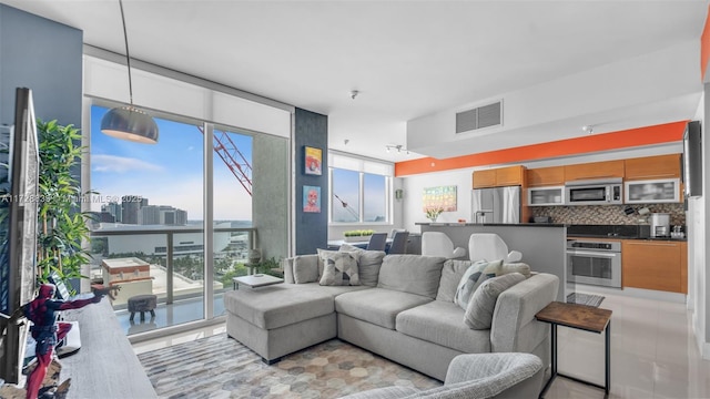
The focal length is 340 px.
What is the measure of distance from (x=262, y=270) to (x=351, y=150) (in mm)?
3889

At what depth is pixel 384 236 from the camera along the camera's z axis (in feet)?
19.6

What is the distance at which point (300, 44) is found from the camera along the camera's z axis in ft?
9.94

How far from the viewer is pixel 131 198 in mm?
3375

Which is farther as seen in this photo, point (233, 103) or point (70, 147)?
point (233, 103)

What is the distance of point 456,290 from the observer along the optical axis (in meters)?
2.94

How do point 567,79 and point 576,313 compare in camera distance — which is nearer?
point 576,313

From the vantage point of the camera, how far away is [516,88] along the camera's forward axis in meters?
3.99

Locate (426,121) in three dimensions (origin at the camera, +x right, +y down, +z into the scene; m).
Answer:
(1.08, -1.18, 5.10)

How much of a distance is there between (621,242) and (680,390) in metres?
3.40

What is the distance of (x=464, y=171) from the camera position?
7.80 m

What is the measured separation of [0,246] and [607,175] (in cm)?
679

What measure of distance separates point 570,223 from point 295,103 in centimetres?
523

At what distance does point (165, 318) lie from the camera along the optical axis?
3.61 metres

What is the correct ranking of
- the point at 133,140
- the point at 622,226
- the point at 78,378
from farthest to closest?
the point at 622,226, the point at 133,140, the point at 78,378

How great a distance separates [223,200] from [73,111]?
168cm

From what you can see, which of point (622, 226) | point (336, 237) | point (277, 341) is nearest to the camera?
point (277, 341)

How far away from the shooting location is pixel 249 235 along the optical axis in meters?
4.45

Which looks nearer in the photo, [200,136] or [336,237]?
[200,136]

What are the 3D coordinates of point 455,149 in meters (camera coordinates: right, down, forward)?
(1.55, -0.78, 5.21)

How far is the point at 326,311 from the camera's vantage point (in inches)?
123

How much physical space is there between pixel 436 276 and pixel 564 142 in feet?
13.2

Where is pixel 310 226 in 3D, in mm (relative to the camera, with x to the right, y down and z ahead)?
(-638, 386, 4793)
